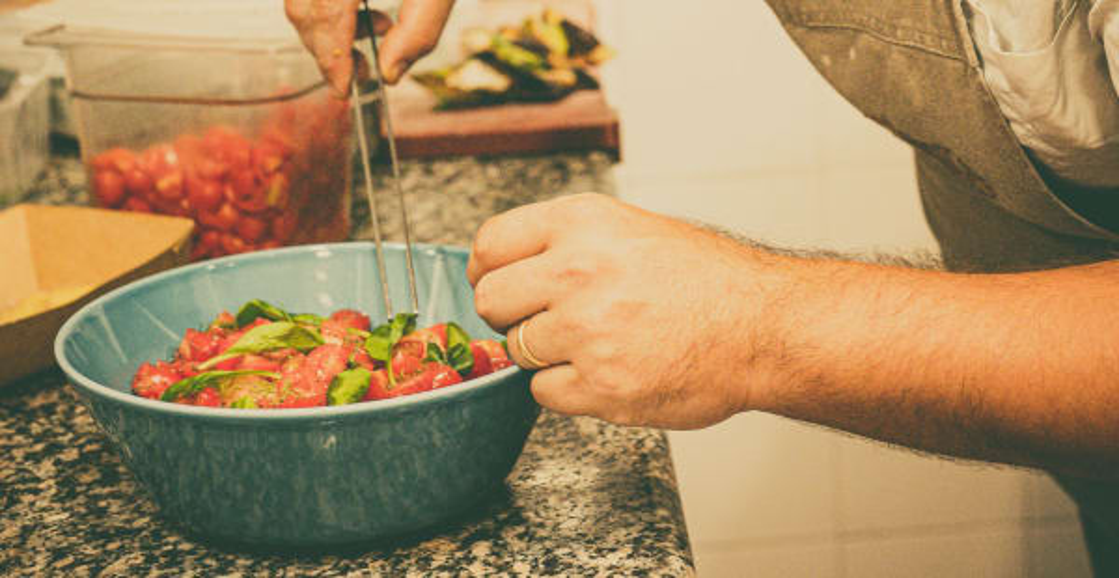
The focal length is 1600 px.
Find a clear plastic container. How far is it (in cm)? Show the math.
Location: (209, 135)
Opposite edges: (27, 41), (347, 194)
Apparent span = √((347 − 27)² + (194 − 41)²) = 355 px
Physical span ≈ 22.3 cm
Depth = focal length × physical span ÷ apparent span = 1600 × 22.3 ÷ 355 = 100.5 cm
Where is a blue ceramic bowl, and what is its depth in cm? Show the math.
Location: (297, 444)
Opposite edges: (58, 362), (524, 437)
Apparent span = √((524 − 58)² + (437 − 362)²) = 472 px
Physical span ≈ 20.3 cm
Depth = focal length × physical span ÷ apparent span = 1600 × 20.3 ÷ 472 = 68.8 cm
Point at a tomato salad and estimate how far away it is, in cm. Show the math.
Location: (312, 360)
Opposite edges: (137, 371), (506, 353)
Apparent span = √((506 − 137)² + (371 − 353)²) = 369 px
Physical span ≈ 17.0 cm
Depth = focal length × physical span ÷ apparent span = 1600 × 17.0 ÷ 369 = 73.7 cm
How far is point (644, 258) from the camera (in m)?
0.687
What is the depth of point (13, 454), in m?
0.817
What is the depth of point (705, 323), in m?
0.679
